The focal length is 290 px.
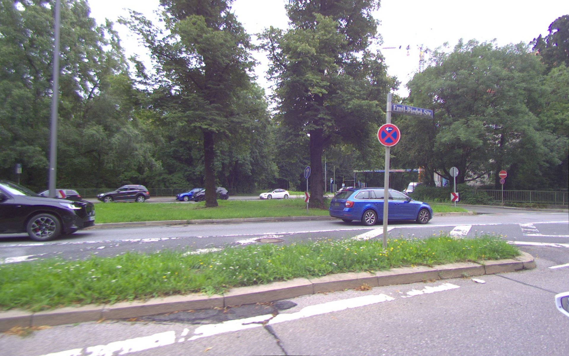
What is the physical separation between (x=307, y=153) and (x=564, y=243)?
14667 millimetres

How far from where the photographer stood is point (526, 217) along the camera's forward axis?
14.7 meters

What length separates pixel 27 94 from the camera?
27838 millimetres

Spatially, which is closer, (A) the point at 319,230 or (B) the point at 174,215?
(A) the point at 319,230

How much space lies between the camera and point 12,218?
7.46 m

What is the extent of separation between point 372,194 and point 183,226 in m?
7.34

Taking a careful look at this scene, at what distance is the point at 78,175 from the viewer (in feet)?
114

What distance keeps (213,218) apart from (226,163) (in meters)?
34.8

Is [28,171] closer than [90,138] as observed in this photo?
No

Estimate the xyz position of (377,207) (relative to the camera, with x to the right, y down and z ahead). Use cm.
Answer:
(357, 101, 1140)

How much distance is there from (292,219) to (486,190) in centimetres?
2582

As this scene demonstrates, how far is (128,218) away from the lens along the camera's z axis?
37.9 feet

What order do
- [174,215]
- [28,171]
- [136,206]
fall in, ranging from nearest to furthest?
1. [174,215]
2. [136,206]
3. [28,171]

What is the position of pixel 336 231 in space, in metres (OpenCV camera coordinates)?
(1.60, 1.57, 9.34)

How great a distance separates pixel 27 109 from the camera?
28390 mm

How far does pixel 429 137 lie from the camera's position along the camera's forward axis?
1198 inches

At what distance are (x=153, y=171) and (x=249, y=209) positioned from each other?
3421cm

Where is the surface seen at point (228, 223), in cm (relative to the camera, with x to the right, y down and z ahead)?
(-227, 161, 1134)

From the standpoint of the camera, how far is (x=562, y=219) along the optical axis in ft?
44.8

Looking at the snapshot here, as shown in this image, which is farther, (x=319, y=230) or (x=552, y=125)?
(x=552, y=125)

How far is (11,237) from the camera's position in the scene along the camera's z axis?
7387 millimetres

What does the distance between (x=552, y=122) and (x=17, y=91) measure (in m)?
48.2

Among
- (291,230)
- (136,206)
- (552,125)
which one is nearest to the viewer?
(291,230)
